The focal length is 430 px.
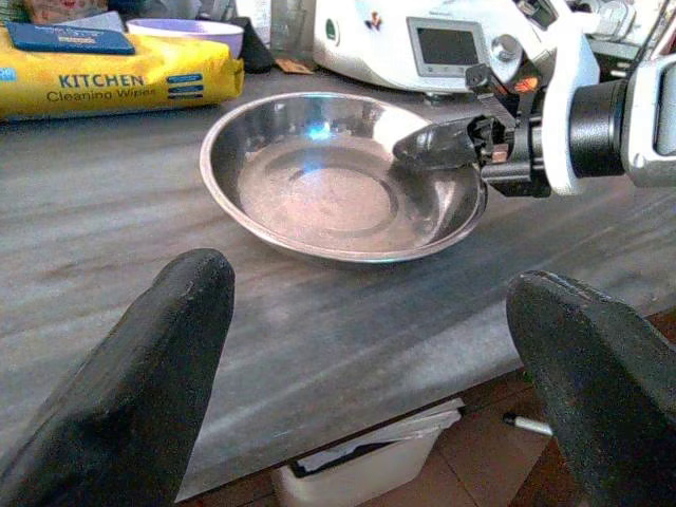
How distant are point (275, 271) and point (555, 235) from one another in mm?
195

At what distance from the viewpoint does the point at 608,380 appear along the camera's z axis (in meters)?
0.067

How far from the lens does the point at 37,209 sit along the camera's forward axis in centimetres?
25.2

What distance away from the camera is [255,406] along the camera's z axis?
0.541ft

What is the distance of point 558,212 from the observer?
32.4cm

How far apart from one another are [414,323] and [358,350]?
0.114 feet

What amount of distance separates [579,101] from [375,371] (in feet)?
0.532

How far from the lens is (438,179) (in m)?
0.291

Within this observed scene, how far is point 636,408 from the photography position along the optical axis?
6.2cm

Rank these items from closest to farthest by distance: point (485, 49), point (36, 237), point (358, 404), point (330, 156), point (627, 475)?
point (627, 475) → point (358, 404) → point (36, 237) → point (330, 156) → point (485, 49)

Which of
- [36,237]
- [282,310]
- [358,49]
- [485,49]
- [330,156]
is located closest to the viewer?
[282,310]

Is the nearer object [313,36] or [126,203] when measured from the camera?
[126,203]

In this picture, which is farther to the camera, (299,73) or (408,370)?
(299,73)

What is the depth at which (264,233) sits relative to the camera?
203 millimetres

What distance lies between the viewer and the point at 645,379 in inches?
2.43

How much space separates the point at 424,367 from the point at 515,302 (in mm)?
97

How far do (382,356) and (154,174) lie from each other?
21.4 centimetres

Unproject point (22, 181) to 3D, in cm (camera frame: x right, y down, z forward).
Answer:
(-20.8, -4.7, 27.6)

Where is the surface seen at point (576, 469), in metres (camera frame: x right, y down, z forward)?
(0.041, 0.038, 0.074)

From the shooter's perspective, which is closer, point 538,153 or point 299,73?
point 538,153

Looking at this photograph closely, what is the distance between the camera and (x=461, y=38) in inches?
22.34

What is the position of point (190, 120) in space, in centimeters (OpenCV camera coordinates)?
(-13.9, -12.1, 39.1)

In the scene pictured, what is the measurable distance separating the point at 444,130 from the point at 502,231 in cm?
8.1
